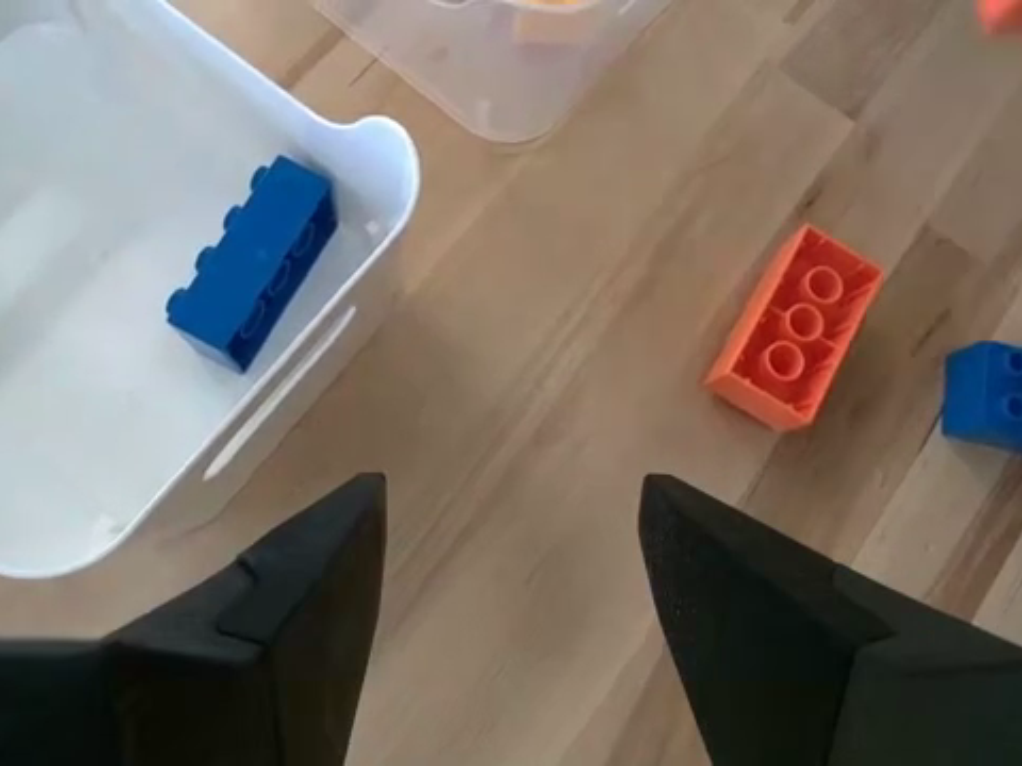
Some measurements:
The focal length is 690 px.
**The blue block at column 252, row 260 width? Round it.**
About 0.03 meters.

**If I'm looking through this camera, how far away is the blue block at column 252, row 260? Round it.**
About 0.21 meters.

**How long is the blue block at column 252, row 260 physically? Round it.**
About 0.06 meters.

